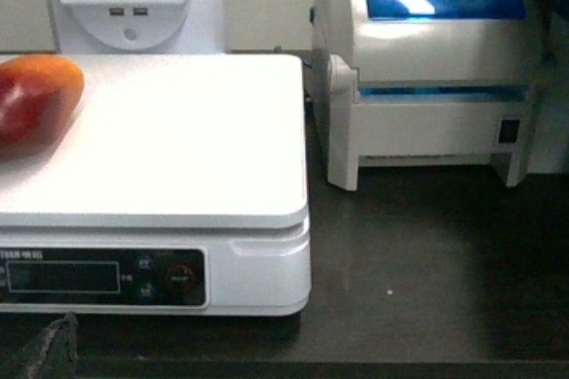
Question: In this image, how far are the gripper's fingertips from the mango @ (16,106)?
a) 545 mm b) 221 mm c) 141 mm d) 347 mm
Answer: d

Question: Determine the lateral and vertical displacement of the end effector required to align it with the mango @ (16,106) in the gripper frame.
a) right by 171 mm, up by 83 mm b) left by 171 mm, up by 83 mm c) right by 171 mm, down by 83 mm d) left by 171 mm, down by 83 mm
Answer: d

